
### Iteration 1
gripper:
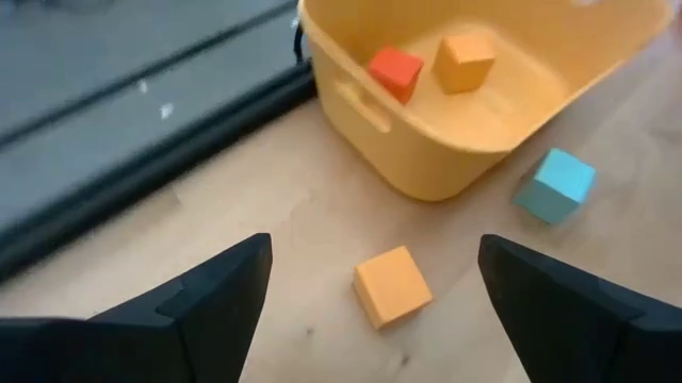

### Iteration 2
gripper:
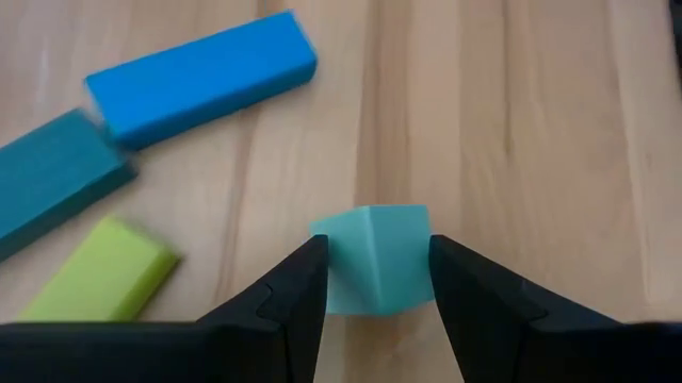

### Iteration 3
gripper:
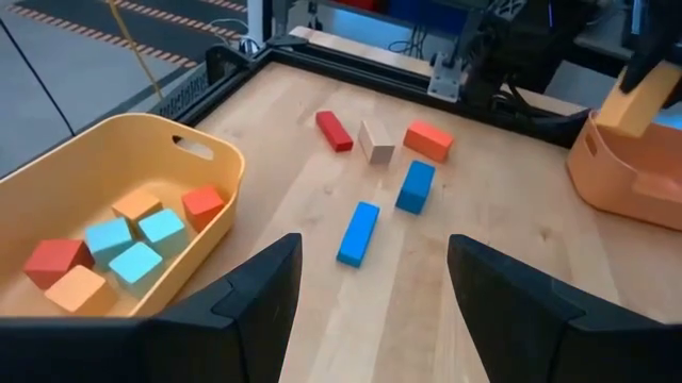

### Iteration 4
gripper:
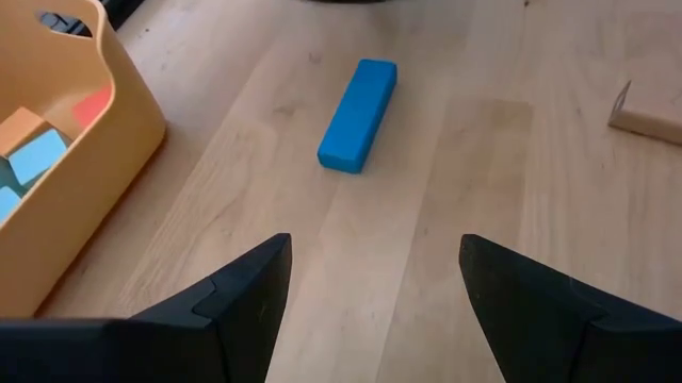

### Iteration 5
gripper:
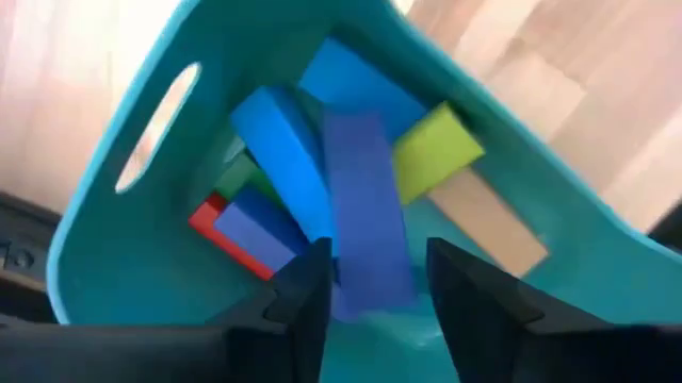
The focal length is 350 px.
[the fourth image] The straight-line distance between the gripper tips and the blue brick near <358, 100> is 119 mm.
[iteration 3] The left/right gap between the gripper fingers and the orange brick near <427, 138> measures 103 mm to the right.
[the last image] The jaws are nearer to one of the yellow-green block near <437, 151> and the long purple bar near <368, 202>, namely the long purple bar.
